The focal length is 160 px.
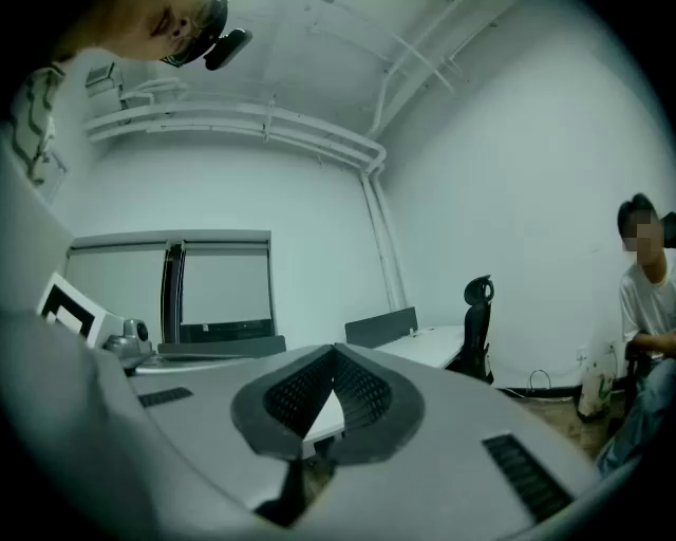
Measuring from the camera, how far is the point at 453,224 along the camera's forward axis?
1266 millimetres

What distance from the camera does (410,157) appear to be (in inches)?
63.32

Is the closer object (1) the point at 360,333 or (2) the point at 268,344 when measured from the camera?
(2) the point at 268,344

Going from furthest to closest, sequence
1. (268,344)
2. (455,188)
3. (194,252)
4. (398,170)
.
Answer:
1. (398,170)
2. (455,188)
3. (194,252)
4. (268,344)

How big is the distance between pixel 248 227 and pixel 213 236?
0.967 feet

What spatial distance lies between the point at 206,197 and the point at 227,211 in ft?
0.806

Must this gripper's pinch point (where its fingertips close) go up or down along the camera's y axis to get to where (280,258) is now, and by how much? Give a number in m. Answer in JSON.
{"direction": "up", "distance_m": 0.129}

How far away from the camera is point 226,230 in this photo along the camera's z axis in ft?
3.446

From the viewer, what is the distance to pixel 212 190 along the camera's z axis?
3.451 ft

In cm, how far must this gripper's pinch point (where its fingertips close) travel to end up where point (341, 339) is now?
120.6

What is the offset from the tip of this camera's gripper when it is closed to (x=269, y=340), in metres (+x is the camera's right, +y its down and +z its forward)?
(-0.399, 0.386, 0.775)

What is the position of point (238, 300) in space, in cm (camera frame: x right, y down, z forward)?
(-75.8, 24.8, 110.5)

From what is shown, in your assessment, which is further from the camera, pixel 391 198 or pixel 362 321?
pixel 391 198

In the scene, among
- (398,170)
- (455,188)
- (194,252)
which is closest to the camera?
(194,252)

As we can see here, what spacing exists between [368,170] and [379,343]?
194.8 centimetres

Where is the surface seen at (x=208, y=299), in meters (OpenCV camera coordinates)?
(-0.964, 0.234, 1.005)

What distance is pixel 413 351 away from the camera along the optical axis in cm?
93.9

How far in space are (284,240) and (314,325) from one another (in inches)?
27.48

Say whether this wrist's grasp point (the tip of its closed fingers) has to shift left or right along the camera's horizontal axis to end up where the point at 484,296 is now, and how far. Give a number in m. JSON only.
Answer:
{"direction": "right", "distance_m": 0.931}

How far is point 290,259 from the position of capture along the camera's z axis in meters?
1.203

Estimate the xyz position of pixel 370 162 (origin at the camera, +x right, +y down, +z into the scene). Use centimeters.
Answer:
(41.0, -130.5, 173.4)

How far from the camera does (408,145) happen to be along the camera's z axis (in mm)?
1606

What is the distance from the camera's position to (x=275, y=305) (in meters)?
1.046

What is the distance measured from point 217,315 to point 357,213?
5.286ft

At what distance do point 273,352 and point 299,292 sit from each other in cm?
45.6

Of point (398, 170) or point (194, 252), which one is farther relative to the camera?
point (398, 170)

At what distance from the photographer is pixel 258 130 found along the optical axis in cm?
115.5
